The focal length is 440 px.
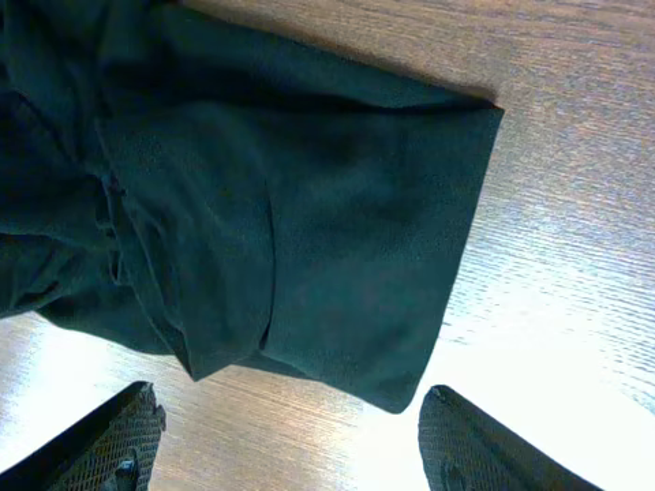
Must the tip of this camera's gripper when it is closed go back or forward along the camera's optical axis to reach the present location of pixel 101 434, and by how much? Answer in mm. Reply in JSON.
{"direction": "back", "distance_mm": 28}

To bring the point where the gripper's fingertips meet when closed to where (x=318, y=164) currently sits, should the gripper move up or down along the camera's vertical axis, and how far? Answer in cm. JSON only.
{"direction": "up", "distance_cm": 7.2}

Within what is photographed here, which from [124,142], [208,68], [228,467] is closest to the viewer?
[124,142]

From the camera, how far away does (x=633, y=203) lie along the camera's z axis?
222 mm

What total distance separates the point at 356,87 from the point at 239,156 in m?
0.07

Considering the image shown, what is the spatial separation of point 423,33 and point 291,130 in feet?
0.25

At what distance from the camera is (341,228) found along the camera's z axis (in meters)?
0.21

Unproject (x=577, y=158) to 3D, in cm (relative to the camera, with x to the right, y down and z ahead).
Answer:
(11.7, -4.1, 21.8)

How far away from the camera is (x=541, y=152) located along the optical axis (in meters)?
0.22

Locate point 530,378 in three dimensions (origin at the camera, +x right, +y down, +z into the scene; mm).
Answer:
(114, 76, 261)

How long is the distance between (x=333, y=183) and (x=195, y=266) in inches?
3.15

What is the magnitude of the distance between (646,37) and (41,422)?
0.46 metres

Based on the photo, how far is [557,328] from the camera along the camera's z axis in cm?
24.8

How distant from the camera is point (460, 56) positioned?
0.690 feet

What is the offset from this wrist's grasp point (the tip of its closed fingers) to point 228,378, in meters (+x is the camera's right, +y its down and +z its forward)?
(-0.059, 0.056, 0.203)

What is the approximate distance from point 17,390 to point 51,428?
4.2 cm

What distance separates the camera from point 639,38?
199mm

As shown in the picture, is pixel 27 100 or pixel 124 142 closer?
pixel 124 142

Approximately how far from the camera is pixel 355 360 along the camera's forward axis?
0.24 meters

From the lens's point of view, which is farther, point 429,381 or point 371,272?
point 429,381

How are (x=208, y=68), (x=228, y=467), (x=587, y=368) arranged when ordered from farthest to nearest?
(x=228, y=467) → (x=587, y=368) → (x=208, y=68)

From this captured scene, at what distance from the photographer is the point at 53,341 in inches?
12.31

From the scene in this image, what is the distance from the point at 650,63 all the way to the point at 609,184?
0.05m

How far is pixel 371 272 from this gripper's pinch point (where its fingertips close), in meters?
0.13

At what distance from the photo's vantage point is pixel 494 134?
0.699 ft

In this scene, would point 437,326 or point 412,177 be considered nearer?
point 412,177

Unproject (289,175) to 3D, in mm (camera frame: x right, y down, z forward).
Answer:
(-18, -33, 206)
